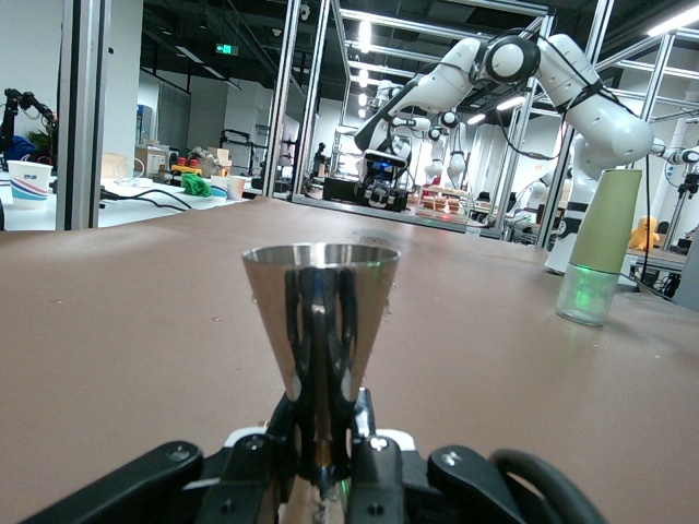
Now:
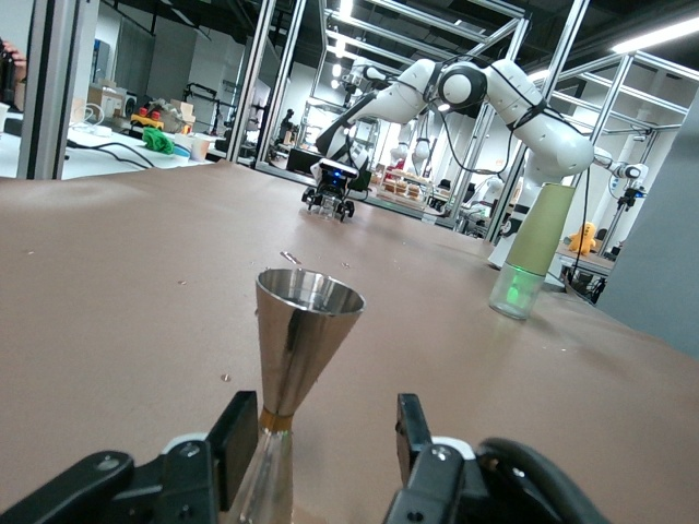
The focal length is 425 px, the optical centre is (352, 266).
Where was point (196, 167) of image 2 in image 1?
[232, 205]
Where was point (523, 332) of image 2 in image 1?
[603, 340]
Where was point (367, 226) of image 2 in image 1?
[410, 244]
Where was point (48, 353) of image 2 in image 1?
[61, 410]
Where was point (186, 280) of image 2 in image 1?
[220, 315]
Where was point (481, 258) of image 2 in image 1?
[536, 264]
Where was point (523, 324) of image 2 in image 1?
[601, 331]
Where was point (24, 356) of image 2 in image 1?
[33, 417]
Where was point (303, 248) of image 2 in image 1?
hidden
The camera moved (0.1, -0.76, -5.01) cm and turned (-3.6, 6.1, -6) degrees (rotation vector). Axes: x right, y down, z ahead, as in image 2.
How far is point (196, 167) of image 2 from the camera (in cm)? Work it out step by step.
In image 1: (232, 205)
Lens distortion: small
With the camera's turn undone = (232, 205) rotated by (3.6, -6.1, 6) degrees = (189, 159)
Disparity in y = 159 - 167 = -8 px, too small to triangulate
Estimated depth ≈ 134.6 cm
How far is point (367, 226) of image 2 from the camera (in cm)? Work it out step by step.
In image 1: (410, 244)
Lens distortion: small
With the camera's turn undone = (410, 244) rotated by (3.6, -6.1, 6) degrees = (368, 221)
Disparity in y = 221 - 226 = -5 px, too small to triangulate
Estimated depth ≈ 122.8 cm
